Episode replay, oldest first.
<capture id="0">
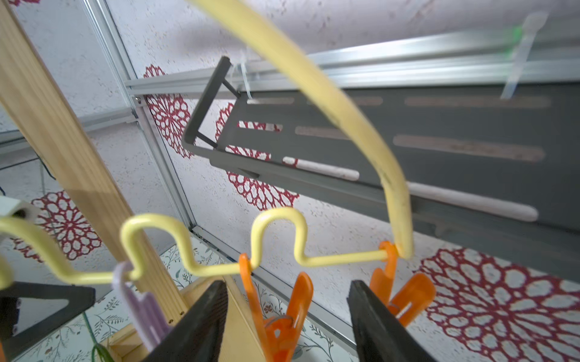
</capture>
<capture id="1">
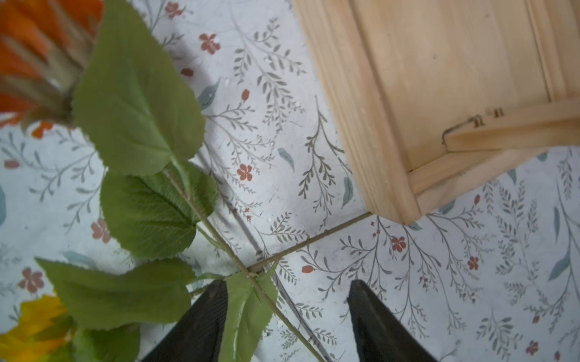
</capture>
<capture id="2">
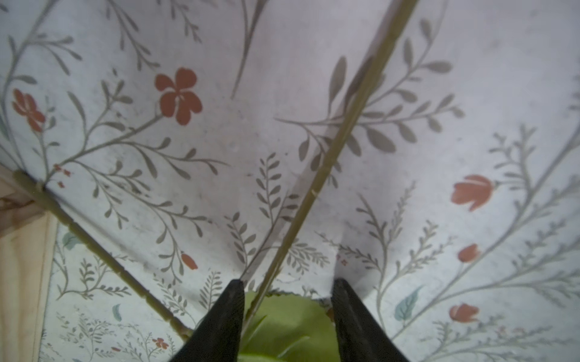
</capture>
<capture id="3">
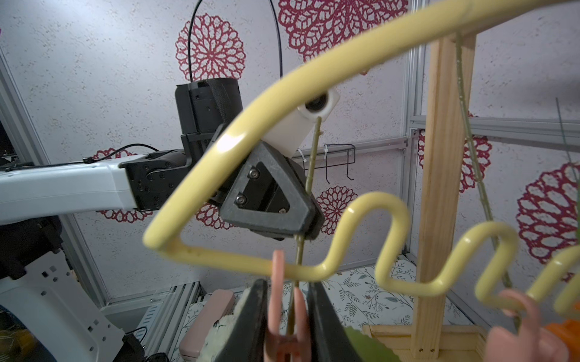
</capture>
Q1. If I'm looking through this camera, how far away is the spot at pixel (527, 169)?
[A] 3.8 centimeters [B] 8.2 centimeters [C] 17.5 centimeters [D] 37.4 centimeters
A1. [D]

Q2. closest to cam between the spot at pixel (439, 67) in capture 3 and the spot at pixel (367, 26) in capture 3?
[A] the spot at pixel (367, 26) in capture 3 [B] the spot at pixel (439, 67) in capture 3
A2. [B]

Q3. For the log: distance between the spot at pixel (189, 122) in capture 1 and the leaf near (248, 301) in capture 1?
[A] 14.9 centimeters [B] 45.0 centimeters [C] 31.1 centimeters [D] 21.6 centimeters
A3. [A]

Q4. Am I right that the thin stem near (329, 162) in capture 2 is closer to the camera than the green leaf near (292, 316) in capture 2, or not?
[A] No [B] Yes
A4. [B]

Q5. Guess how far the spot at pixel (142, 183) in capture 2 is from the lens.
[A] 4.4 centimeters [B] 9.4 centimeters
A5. [B]

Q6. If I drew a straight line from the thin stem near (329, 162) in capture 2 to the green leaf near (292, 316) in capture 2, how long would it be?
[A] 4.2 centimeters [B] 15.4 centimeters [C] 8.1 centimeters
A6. [C]

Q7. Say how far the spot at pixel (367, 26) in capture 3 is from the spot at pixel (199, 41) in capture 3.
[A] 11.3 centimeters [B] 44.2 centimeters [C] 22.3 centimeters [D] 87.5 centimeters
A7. [B]

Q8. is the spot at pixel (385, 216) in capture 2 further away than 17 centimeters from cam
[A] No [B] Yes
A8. [A]

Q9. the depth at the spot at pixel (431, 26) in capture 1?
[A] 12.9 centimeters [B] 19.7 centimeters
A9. [B]

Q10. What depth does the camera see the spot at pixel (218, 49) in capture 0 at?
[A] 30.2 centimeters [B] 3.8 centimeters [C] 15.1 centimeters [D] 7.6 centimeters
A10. [A]

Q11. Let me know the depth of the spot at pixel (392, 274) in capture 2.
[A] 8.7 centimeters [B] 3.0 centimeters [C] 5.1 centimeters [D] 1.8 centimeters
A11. [A]

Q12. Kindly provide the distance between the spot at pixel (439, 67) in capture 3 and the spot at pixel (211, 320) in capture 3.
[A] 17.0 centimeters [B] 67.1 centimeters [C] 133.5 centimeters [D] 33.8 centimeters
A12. [B]

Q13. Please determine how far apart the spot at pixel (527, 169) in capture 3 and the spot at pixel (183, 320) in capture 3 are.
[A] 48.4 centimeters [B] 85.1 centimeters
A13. [B]

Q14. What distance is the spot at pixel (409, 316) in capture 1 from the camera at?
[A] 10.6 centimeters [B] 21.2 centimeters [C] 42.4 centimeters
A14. [B]

